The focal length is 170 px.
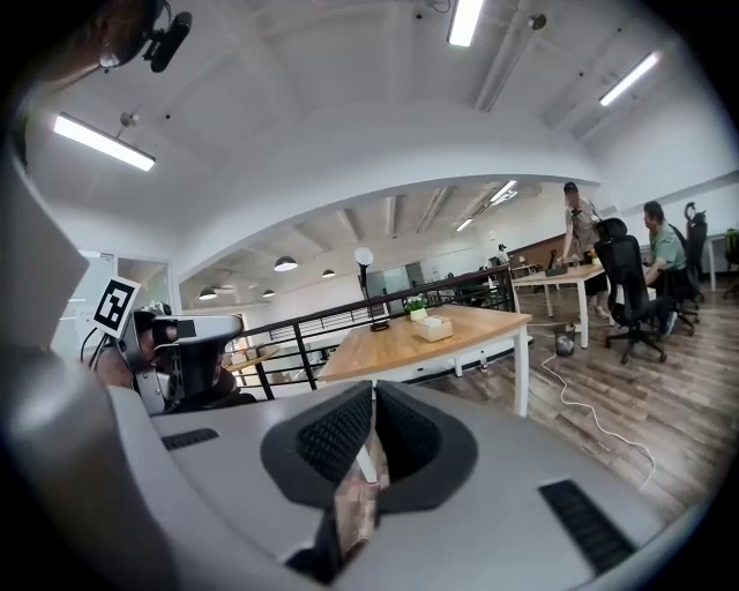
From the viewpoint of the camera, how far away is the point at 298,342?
6.394 ft

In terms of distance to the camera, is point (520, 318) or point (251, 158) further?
point (251, 158)

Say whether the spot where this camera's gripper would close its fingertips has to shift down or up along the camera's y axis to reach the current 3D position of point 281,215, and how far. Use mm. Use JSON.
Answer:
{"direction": "up", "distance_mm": 1051}

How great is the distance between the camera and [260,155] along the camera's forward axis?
1.787m

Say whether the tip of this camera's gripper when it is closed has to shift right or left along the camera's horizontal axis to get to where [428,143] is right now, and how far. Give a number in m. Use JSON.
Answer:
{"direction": "right", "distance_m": 0.734}

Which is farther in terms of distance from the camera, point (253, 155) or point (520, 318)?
point (253, 155)

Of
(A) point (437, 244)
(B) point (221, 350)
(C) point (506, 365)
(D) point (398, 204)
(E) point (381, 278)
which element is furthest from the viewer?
(E) point (381, 278)

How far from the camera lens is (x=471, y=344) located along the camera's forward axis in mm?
665

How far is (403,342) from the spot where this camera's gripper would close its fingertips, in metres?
0.805

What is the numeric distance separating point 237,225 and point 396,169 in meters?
2.182

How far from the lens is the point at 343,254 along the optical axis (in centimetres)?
697.6

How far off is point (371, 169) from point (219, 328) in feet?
7.422

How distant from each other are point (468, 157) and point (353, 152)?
146.5cm

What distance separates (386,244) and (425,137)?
17.568 ft

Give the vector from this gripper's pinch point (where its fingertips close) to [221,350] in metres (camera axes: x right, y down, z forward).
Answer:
(-0.193, 0.017, 0.077)

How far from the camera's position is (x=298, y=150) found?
5.915ft

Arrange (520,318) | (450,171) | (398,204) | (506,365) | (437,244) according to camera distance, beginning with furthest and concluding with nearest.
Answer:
(437,244)
(398,204)
(450,171)
(506,365)
(520,318)

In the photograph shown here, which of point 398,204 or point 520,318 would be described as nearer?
point 520,318

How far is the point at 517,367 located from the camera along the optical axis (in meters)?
0.712

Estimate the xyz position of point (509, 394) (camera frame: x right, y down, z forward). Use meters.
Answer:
(1.108, 0.783, 1.083)

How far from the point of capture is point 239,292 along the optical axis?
5270 millimetres

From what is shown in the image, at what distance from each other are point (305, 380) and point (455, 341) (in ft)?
6.210

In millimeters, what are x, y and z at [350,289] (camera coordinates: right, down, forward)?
(-892, -330, 7062)

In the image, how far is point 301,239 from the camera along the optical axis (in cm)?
537.0

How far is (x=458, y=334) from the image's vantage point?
75.7cm

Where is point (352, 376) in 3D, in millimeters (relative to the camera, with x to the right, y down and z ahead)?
(-81, 330, 683)

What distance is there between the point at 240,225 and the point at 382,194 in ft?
6.223
